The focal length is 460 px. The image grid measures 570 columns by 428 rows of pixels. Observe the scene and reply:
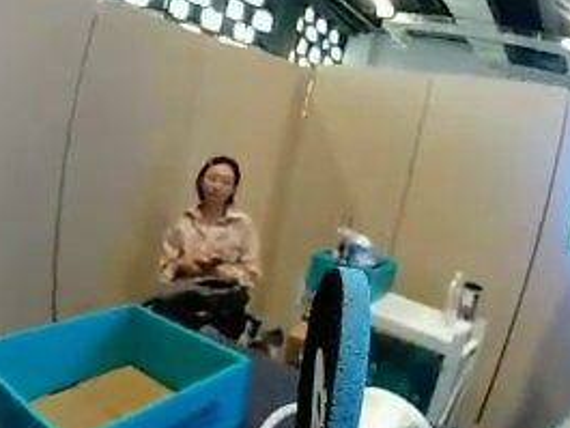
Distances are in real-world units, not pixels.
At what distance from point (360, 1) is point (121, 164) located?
6.33 m

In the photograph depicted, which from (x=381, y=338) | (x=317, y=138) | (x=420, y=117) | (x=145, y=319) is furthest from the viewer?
(x=317, y=138)

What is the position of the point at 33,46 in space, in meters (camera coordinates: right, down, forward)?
(-1.078, -0.763, 1.653)

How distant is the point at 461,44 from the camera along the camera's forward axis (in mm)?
6700

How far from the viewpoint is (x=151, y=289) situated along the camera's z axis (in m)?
2.60

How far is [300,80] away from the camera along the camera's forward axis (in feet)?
9.46

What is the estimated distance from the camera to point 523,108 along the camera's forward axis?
1884 mm

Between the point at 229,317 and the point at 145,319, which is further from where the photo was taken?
the point at 229,317

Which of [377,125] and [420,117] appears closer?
[420,117]

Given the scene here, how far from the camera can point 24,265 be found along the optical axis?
6.164ft

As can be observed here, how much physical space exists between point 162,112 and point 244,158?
60.3 cm

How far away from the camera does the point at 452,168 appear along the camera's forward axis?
2.14m

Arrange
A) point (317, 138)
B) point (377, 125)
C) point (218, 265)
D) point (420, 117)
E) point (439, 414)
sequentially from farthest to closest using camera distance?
point (317, 138)
point (377, 125)
point (420, 117)
point (218, 265)
point (439, 414)

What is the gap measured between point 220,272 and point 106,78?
1.09m

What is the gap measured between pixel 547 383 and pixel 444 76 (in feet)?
5.26

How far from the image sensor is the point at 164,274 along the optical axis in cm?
205.3

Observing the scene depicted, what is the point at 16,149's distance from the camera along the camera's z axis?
172.3 centimetres

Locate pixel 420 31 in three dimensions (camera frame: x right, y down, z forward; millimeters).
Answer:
(2151, -3155, 7005)

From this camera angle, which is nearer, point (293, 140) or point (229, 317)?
point (229, 317)

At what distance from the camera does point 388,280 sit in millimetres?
2047

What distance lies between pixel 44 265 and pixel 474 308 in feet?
6.55

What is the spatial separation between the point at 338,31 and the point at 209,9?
256.5cm

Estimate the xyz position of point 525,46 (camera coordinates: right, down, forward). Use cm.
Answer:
(352.3, -273.6, 594.6)
